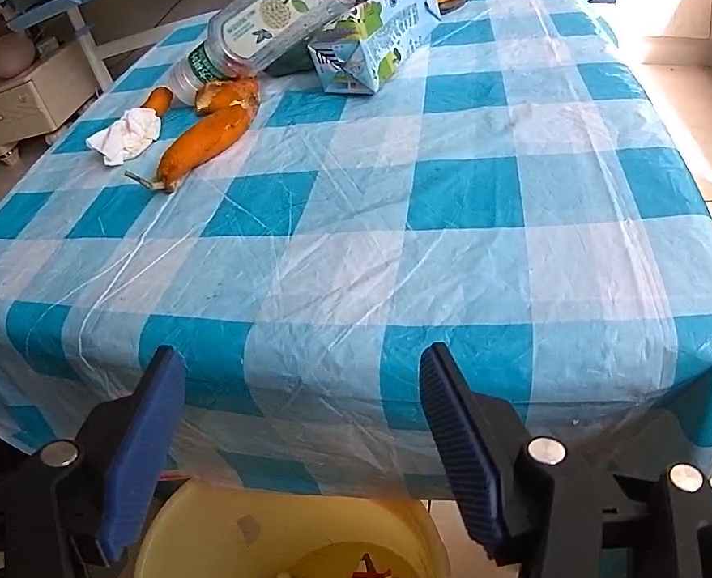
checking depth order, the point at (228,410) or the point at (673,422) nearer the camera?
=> the point at (673,422)
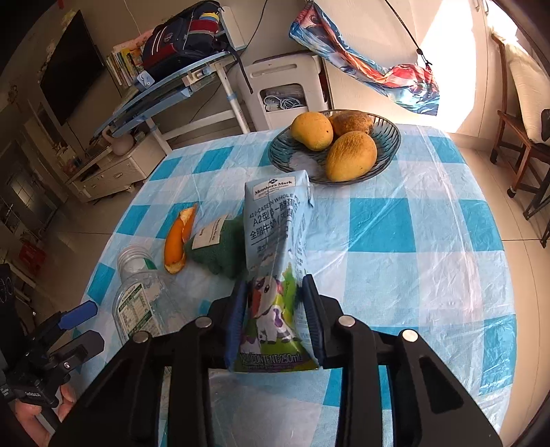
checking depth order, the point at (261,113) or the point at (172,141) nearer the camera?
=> the point at (261,113)
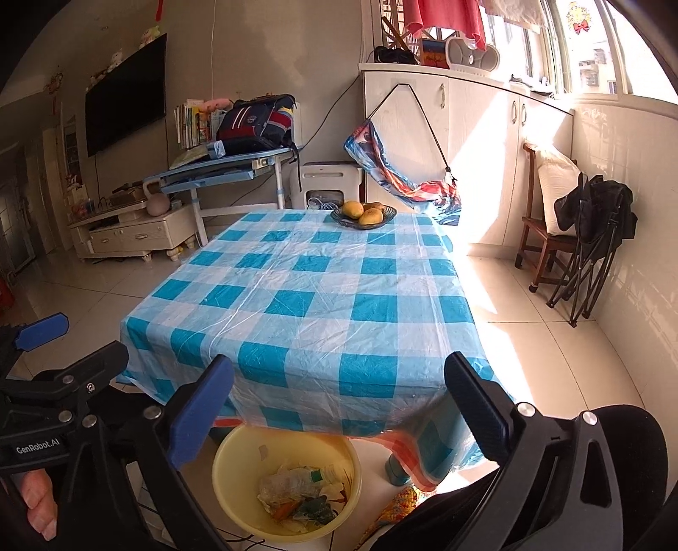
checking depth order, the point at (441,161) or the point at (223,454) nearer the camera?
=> the point at (223,454)
